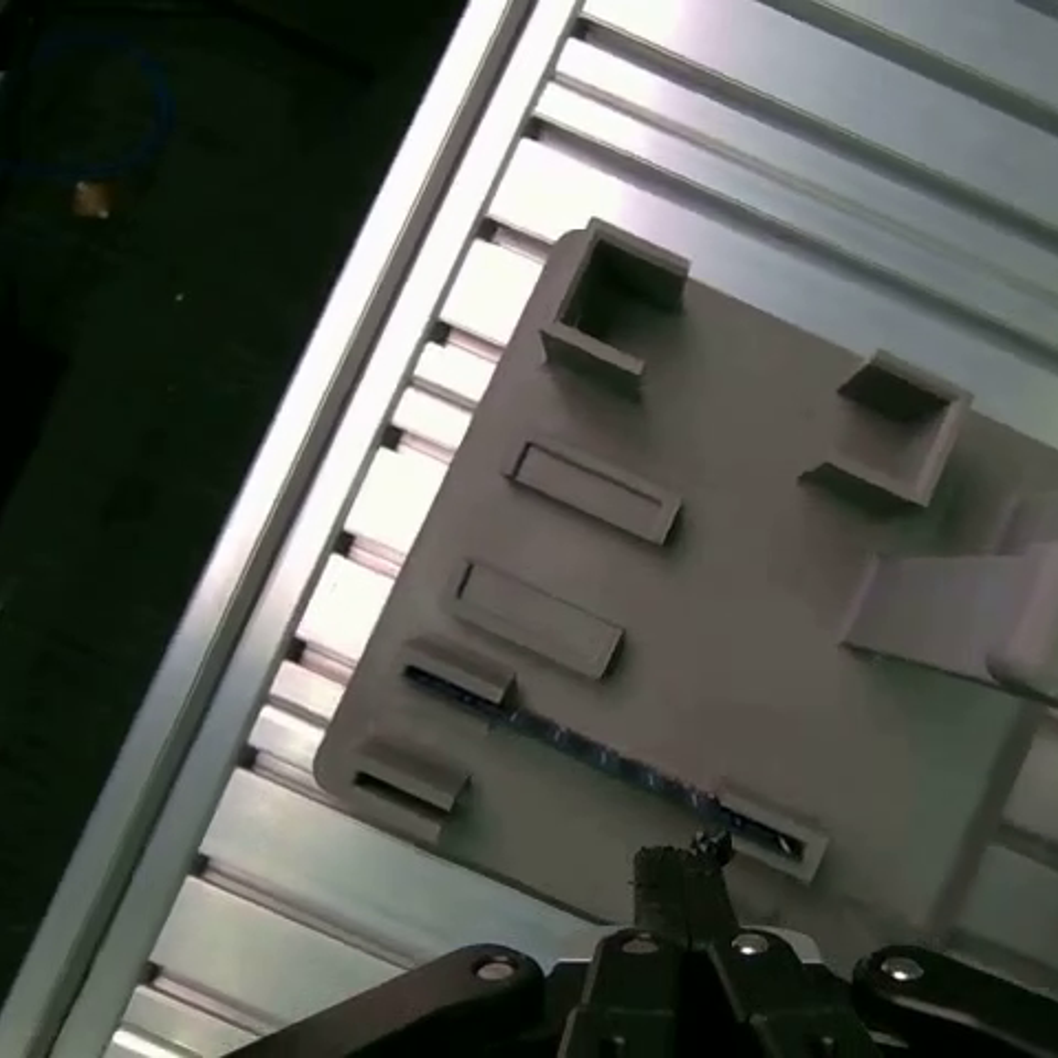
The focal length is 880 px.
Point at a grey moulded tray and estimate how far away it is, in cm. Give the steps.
Location: (737, 594)
Opposite edges: (439, 495), (1011, 759)
Size in pixels = √((1011 − 439)² + (759 − 495)²) = 630 px
Real size ≈ 21.3 cm
Depth = focal length × real size / size in pixels = 880 × 21.3 / 630 = 29.8 cm
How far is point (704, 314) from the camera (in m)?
0.296
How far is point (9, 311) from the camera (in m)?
1.110
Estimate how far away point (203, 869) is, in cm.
29.6
